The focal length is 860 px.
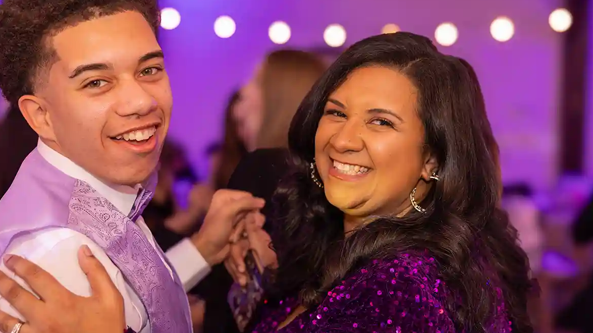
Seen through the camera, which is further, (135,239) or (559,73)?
(559,73)

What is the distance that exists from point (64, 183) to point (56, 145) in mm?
67

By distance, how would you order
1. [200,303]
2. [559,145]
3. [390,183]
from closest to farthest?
[390,183] → [200,303] → [559,145]

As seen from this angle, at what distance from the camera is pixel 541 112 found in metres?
8.42

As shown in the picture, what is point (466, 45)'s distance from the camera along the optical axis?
842 cm

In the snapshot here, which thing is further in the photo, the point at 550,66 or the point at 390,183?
the point at 550,66

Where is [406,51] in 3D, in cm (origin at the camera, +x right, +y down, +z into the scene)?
(19, -20, 149)

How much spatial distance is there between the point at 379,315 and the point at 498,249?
1.59ft

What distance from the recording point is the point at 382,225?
1.42m

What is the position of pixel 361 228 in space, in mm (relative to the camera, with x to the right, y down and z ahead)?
(109, 105, 1441)

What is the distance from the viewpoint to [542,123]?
8.41 metres

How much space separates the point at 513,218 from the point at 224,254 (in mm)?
4503

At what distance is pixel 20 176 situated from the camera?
128 cm

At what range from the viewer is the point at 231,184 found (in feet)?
7.02

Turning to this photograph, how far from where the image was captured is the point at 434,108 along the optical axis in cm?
145

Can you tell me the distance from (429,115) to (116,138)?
529 mm

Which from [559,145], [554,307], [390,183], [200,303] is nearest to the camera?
[390,183]

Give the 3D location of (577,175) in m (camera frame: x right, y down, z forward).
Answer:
(2.64, 0.09, 8.19)

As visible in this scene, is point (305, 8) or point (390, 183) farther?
point (305, 8)

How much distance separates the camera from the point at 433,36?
27.1 feet

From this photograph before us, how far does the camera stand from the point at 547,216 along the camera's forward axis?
7.47 metres

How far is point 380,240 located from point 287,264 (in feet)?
1.26

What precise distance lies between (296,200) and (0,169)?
2.79 feet
